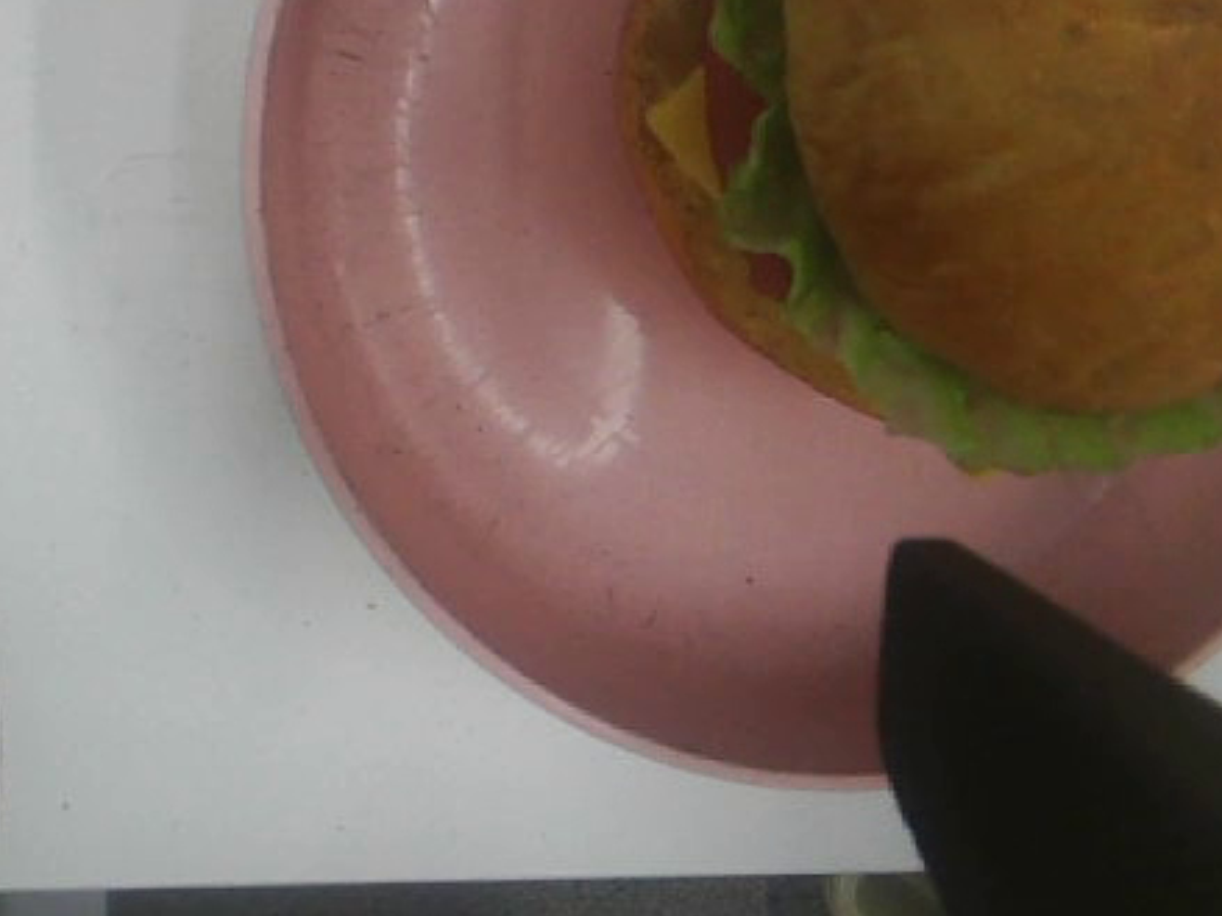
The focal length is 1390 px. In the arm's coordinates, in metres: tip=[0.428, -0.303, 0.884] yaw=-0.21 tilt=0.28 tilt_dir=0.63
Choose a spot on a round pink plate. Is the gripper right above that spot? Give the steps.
Round pink plate: at (469, 374)
Where the gripper would land: (265, 365)
Error right in the picture ≈ 0.038 m
Error up in the picture ≈ -0.005 m
Picture right, in the arm's axes = (cos(yaw), sin(yaw)) = (cos(-0.21), sin(-0.21)) = (0.978, -0.208)
Picture up, in the arm's axes = (-sin(yaw), cos(yaw)) = (0.208, 0.978)
Move = error right × picture right + error up × picture up = 0.038 × (0.978, -0.208) + (-0.005) × (0.208, 0.978) = (0.036, -0.013) m
New position = tip + move = (0.428, -0.303) + (0.036, -0.013) = (0.464, -0.316) m
Length of the move = √(0.036² + (-0.013)²) = 0.038 m
Lined up (within 0.02 m)? 0.038 ≥ 0.02, so no
